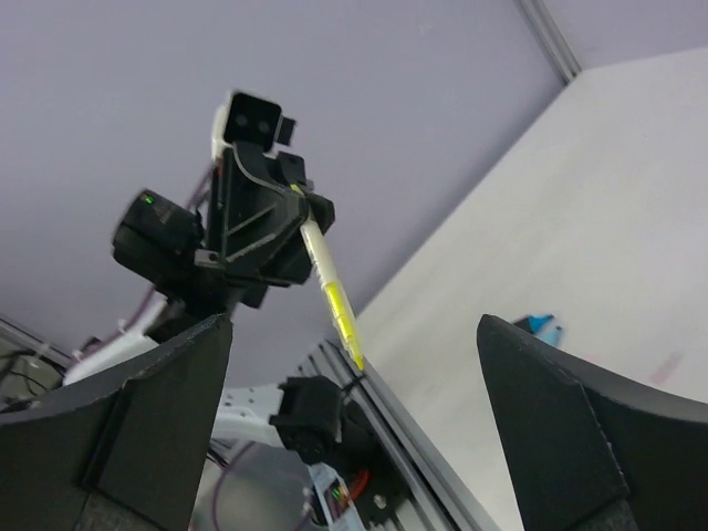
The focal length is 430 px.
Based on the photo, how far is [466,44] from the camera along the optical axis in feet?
2.598

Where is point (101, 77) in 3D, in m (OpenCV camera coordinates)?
(-0.378, -0.283, 0.630)

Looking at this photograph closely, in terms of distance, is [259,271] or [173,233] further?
[173,233]

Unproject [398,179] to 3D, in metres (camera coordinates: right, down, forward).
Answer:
(0.077, -0.172, 0.823)

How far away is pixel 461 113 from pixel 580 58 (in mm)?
258

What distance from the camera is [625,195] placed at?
22.31 inches

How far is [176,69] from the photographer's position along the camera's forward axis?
2.158 feet

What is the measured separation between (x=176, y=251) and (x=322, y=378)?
0.897ft

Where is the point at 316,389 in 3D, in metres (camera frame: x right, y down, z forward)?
(-0.050, 0.145, 0.527)

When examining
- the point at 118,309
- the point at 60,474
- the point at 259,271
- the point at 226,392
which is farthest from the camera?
the point at 118,309

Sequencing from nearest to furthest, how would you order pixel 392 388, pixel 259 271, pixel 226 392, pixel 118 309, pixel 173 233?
1. pixel 259 271
2. pixel 173 233
3. pixel 226 392
4. pixel 392 388
5. pixel 118 309

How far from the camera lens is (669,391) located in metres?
0.381

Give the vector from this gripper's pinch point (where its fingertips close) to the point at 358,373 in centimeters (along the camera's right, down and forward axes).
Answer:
(0.3, 15.7, 59.2)

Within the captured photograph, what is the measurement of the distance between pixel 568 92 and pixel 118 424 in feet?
3.166

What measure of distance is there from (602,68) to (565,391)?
3.054 feet

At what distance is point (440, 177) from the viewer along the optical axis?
849mm

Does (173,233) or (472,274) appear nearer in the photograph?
(173,233)

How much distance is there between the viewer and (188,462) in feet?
0.370

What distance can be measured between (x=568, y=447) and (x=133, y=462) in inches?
3.46

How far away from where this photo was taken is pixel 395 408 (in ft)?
2.008

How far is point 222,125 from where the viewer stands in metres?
0.334

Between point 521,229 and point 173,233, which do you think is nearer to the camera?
point 173,233

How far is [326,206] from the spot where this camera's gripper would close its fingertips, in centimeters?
10.2

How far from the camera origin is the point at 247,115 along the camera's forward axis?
0.336m

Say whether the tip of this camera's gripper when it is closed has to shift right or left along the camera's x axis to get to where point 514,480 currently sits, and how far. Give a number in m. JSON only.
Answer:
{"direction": "right", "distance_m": 0.044}

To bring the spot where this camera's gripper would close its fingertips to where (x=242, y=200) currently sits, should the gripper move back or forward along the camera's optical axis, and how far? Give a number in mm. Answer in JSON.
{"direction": "forward", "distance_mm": 142}

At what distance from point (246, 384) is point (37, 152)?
51.7 centimetres
